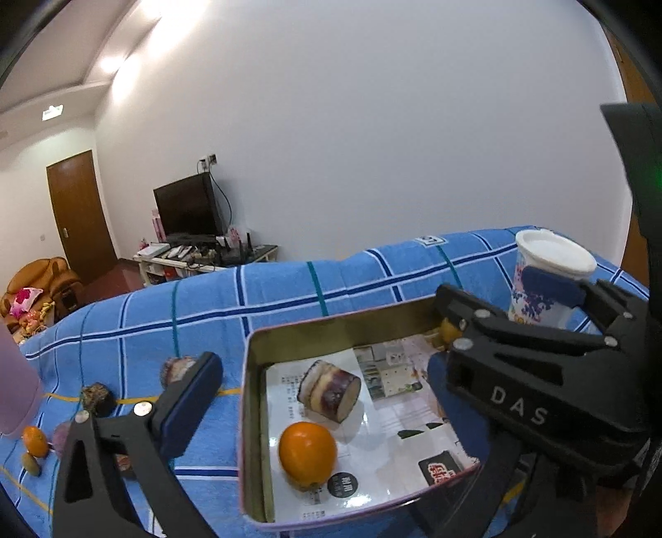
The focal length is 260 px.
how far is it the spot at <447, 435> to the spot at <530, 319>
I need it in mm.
approx. 148 mm
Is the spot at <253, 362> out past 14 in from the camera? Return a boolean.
false
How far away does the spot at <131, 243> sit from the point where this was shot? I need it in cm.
approx. 270.5 cm
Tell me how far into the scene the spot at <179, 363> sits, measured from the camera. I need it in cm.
approx. 18.4 cm
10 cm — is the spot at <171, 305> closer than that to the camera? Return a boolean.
false
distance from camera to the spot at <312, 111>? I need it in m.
approx. 1.060 m
